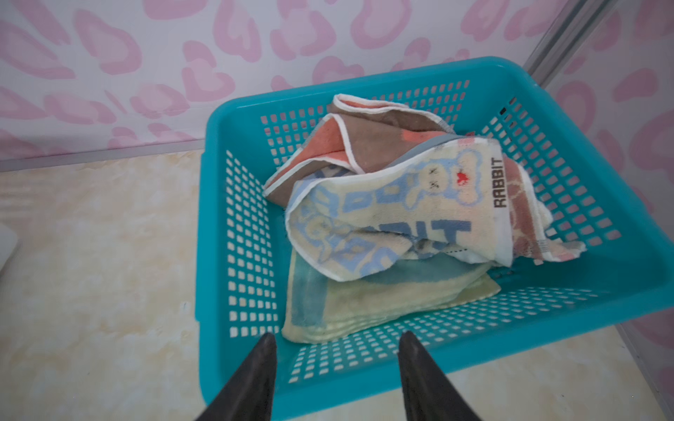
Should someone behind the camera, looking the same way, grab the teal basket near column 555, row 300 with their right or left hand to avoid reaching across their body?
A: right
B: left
A
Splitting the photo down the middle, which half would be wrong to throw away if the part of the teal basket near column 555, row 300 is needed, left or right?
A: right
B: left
A
